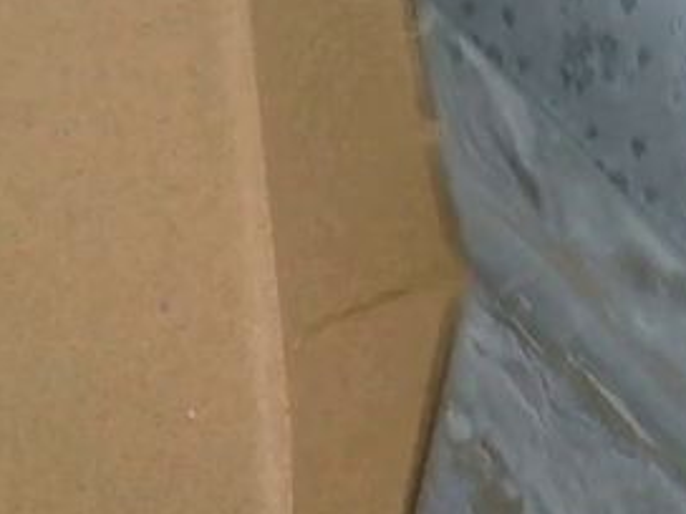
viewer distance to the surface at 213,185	15.3 cm.
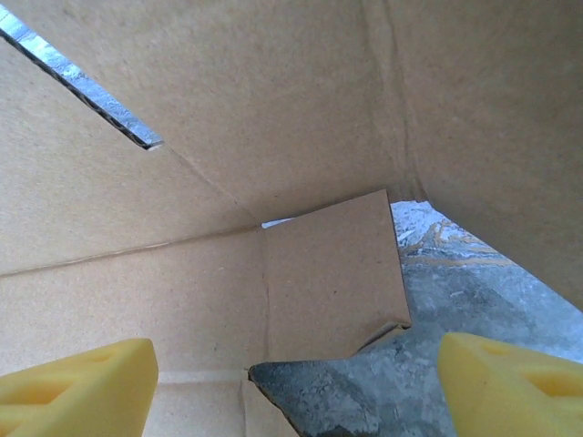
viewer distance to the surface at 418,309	11.8 cm.
